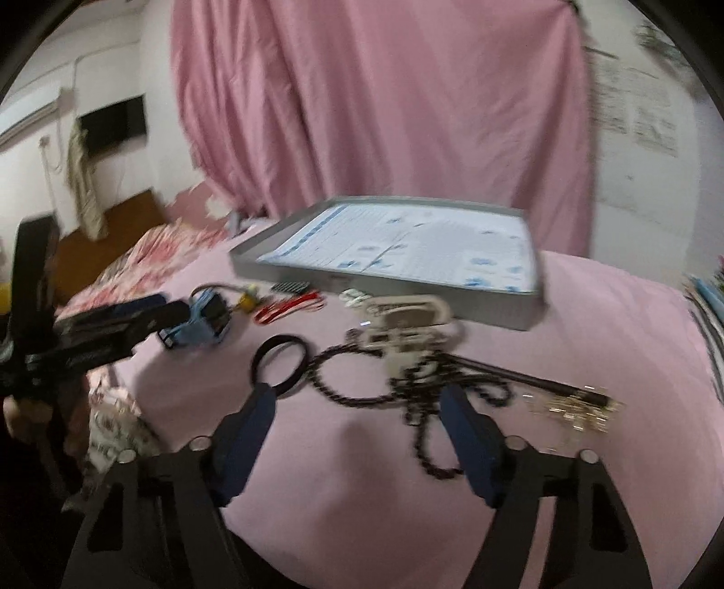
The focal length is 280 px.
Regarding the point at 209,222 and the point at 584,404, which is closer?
the point at 584,404

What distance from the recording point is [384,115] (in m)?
0.730

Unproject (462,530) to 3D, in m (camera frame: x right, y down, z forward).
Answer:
(0.048, 0.098, 0.092)

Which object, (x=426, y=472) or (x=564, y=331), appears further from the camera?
(x=564, y=331)

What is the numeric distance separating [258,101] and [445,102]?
24.73 inches

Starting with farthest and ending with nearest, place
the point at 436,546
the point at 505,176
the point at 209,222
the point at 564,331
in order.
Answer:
the point at 209,222 → the point at 505,176 → the point at 564,331 → the point at 436,546

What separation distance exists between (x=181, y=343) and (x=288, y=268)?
13.0cm

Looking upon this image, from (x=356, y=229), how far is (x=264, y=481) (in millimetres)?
349

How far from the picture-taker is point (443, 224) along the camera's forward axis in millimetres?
372

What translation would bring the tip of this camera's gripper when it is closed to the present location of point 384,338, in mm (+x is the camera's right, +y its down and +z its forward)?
(16, -22, 49)

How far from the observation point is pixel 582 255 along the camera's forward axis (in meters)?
0.608

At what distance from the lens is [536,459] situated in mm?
61

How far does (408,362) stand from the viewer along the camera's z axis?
16.5 cm

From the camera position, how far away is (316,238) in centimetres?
39.2

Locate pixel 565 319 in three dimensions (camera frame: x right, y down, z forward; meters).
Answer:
(0.176, 0.004, 0.189)

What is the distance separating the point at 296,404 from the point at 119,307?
0.175m

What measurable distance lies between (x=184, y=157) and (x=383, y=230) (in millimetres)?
1959

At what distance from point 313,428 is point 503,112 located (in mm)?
820

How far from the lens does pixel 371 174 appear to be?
0.881 meters

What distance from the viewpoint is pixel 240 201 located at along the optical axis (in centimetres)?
114.3

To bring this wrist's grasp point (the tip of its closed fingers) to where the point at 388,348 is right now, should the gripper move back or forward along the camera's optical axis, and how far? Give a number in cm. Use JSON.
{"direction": "forward", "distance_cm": 4.3}

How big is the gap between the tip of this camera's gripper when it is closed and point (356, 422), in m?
0.034

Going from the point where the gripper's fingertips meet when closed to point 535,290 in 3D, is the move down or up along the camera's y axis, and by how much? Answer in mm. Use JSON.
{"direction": "up", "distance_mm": 56}

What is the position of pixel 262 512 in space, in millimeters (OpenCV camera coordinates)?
(-49, 100, 110)

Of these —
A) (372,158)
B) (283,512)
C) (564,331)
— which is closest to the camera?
(283,512)

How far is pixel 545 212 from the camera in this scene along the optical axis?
63.6cm

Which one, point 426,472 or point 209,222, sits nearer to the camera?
point 426,472
